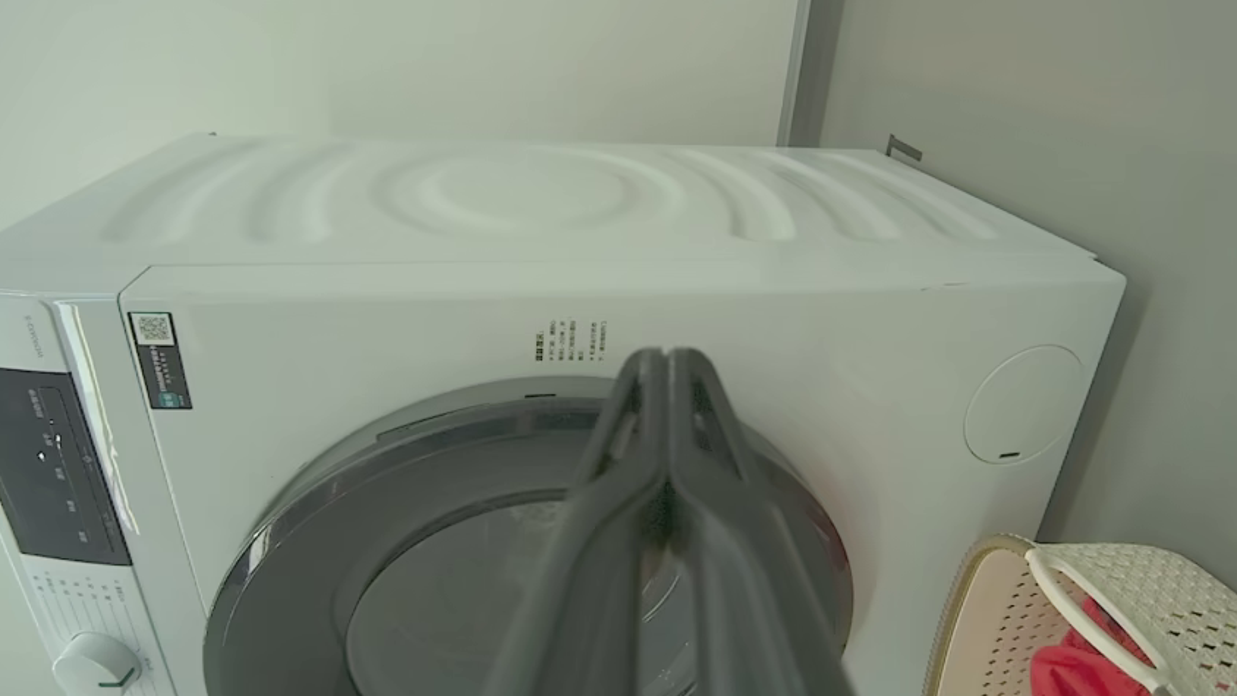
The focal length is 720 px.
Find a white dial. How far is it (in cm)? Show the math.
Pixel: (97, 667)
Edges: (69, 642), (122, 695)
Span in pixels = sqrt((122 - 69)^2 + (695 - 642)^2) = 75 px
Actual span: about 4.8 cm
Distance from the camera = focal length * actual span / span in pixels = 720 * 4.8 / 75 = 46.1 cm
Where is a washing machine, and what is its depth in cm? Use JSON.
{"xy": [280, 352], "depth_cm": 36.6}
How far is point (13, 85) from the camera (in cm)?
77.5
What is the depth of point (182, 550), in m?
0.408
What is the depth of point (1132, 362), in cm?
48.0
